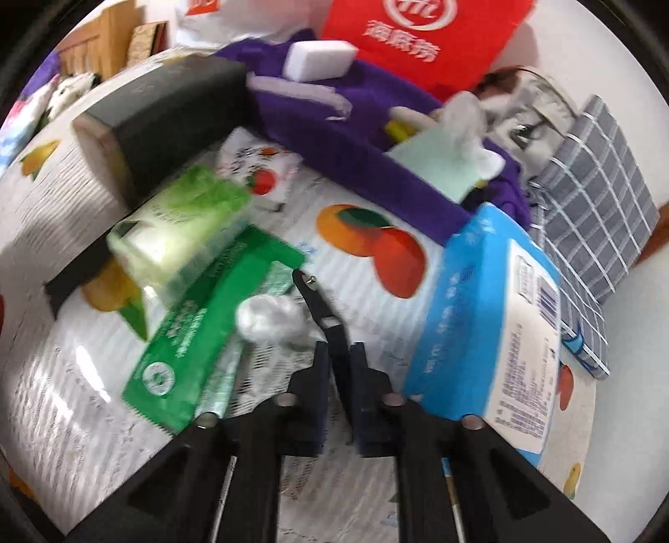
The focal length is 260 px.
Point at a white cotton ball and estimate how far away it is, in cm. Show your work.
Pixel: (268, 318)
Opposite edges: (270, 295), (271, 343)
Span in the image = √((271 − 270)² + (343 − 295)²) = 48 px
Real span ≈ 2.2 cm
Depth = focal length × real span ÷ span in the image = 260 × 2.2 ÷ 48 = 11.9 cm
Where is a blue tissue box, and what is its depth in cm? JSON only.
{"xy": [489, 309], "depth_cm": 10.6}
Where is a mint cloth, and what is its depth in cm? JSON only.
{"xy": [439, 167], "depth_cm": 17.6}
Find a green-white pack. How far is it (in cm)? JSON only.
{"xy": [176, 234], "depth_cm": 10.2}
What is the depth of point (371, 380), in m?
0.09
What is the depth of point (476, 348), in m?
0.10
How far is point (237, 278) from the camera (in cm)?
12.8
